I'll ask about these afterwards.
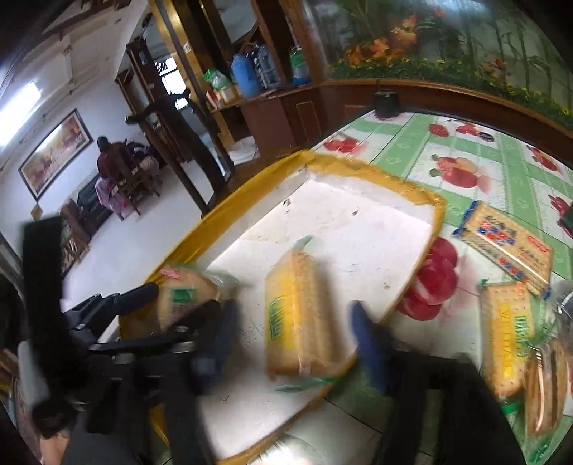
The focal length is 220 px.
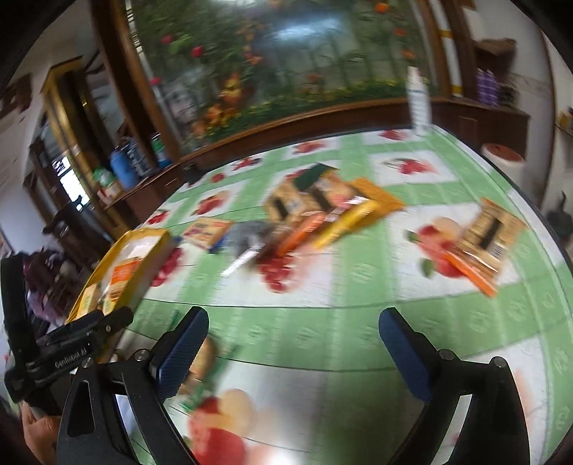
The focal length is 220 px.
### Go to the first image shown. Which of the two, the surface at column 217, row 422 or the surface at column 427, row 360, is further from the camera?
The surface at column 217, row 422.

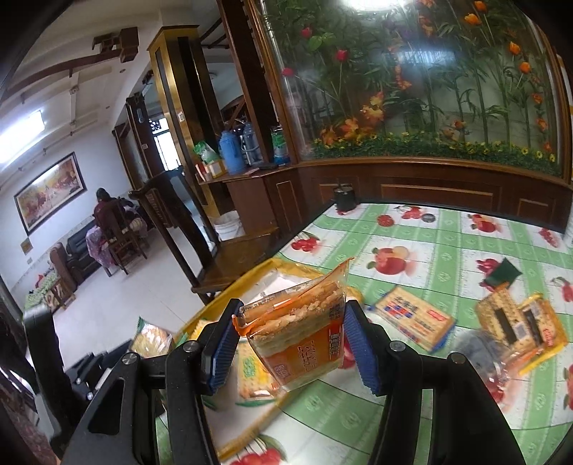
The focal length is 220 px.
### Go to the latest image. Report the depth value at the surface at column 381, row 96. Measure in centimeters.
The depth is 91.4 cm.

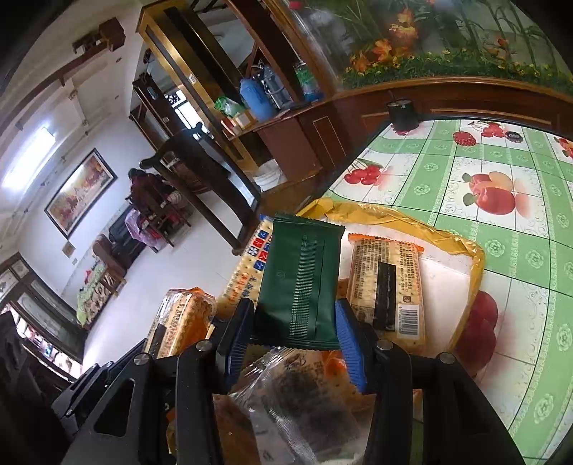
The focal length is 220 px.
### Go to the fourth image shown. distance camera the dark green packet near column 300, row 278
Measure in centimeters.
About 12.7 cm from the camera.

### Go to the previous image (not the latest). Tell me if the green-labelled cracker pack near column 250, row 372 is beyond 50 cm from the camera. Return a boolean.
false

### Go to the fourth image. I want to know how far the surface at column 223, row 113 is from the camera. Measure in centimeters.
156.8 cm.

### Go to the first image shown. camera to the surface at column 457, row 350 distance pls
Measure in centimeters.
It's about 11.2 cm away.

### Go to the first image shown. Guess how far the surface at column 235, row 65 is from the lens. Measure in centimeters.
Maybe 110.5 cm.

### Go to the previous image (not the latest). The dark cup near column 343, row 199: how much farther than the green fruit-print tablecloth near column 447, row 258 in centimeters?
by 24.3 cm

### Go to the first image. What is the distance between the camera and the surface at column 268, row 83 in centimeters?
Close to 123.7 cm.

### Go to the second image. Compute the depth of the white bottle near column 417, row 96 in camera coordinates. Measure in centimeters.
I'd estimate 34.8 cm.

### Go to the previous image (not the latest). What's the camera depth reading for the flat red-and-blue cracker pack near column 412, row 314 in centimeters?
Maybe 25.1 cm.

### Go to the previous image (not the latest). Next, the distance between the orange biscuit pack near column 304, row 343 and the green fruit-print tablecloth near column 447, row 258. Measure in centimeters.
Somewhere around 35.9 cm.

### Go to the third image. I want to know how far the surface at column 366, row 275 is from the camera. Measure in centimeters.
Approximately 36.8 cm.

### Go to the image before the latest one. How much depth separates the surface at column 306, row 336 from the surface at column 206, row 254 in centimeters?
By about 95.0 cm.

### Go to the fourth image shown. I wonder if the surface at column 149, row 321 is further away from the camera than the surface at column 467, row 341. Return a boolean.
true

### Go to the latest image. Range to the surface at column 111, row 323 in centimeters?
240.3 cm, roughly.

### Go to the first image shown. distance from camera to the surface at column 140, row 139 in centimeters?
Approximately 332.2 cm.

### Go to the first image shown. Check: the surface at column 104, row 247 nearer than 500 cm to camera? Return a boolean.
true

